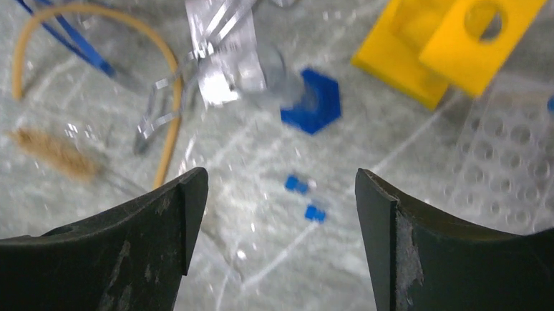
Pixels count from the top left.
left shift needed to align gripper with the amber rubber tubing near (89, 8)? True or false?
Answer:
true
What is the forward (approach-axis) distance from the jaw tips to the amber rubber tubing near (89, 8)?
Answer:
approximately 0.173 m
